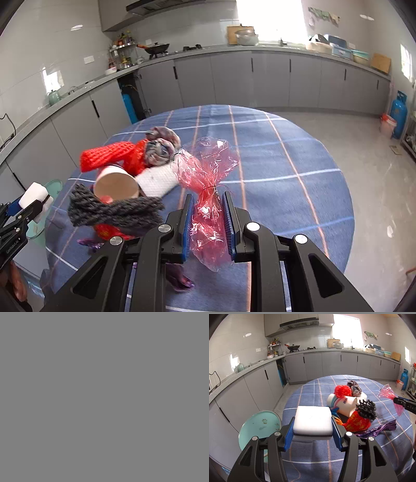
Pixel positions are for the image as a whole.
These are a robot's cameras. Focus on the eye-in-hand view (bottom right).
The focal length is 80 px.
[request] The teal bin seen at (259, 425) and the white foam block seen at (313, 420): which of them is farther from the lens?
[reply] The teal bin, it's more distant.
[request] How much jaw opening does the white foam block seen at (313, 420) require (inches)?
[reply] Somewhere near 2 inches.
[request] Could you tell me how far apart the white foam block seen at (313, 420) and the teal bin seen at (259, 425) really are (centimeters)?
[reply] Around 35 centimeters, point to point.
